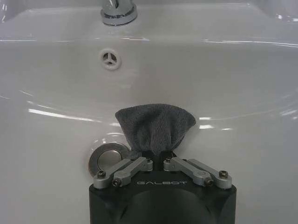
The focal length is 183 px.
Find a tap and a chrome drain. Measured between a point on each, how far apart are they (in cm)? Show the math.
Tap: pixel (118, 11), depth ≈ 22.6 cm
Chrome drain: pixel (106, 155), depth ≈ 26.2 cm
Offset across the image ≈ 19.0 cm
Depth offset = 26.2 - 22.6 = 3.6 cm
Total distance = sqrt(offset across the image^2 + depth offset^2) = sqrt(19.0^2 + 3.6^2) = 19.3 cm
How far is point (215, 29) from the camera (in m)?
0.213
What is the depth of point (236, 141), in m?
0.246
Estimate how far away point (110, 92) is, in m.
0.261
